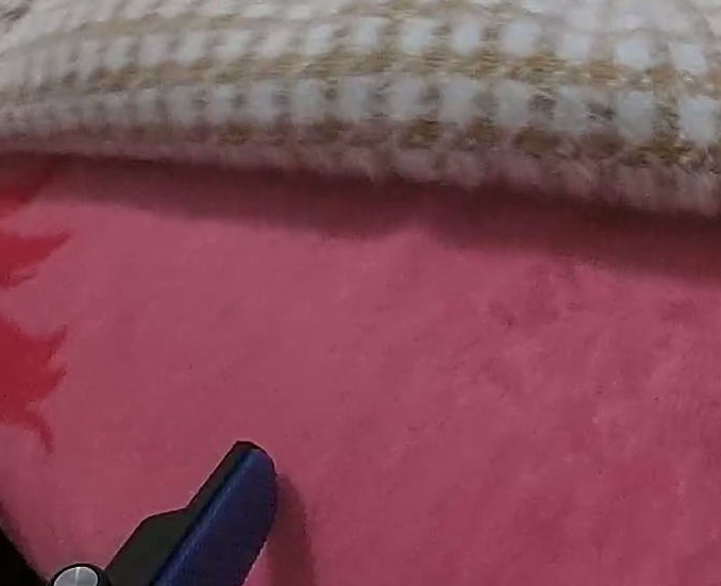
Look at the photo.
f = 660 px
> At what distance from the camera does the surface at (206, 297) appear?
About 0.146m.
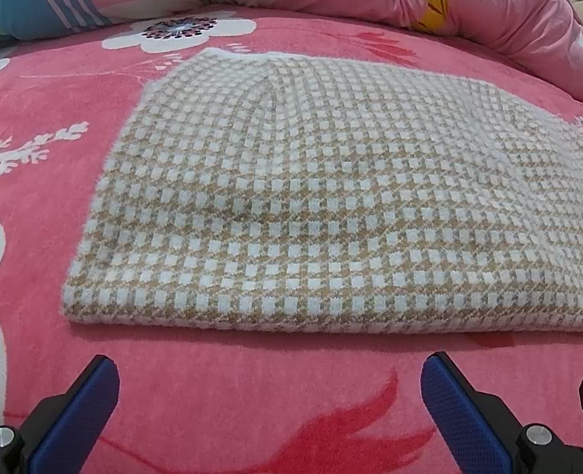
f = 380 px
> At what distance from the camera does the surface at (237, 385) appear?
About 0.177m.
